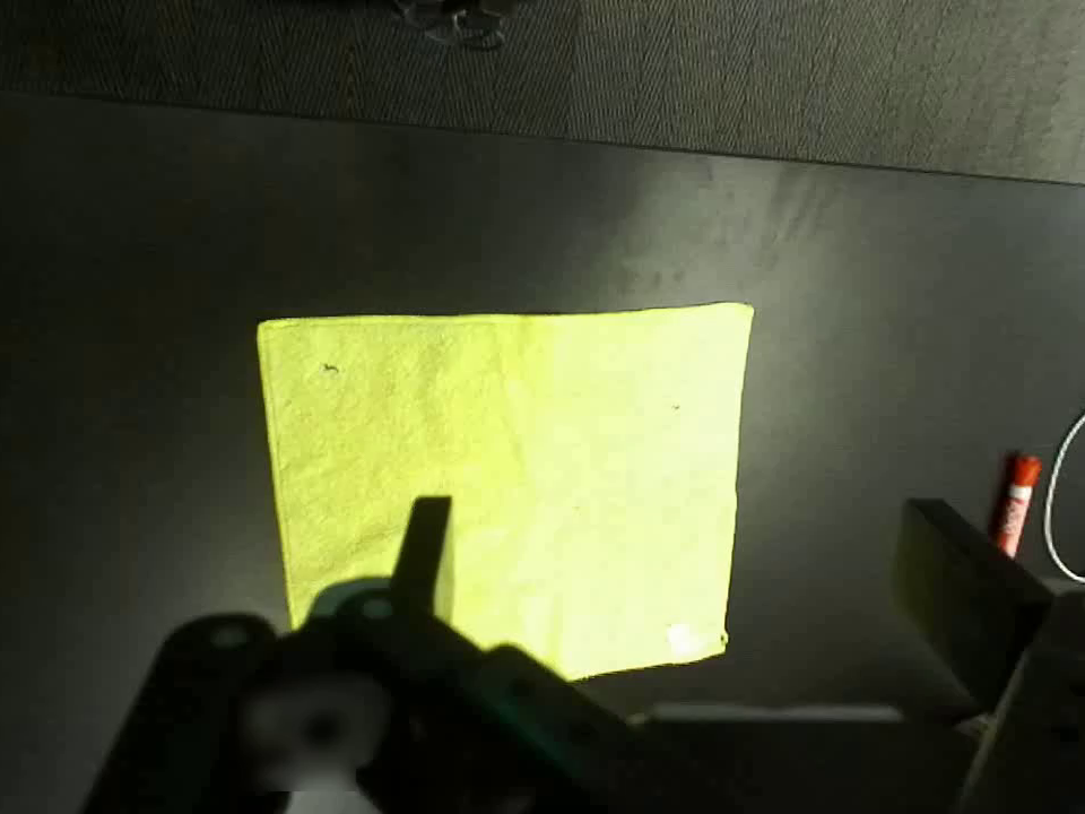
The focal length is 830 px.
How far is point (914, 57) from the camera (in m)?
1.518
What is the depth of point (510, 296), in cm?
58.1
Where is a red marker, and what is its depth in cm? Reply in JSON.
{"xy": [1027, 465], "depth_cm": 74.3}
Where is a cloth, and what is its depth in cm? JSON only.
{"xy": [555, 420], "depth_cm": 62.1}
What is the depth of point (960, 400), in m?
0.715
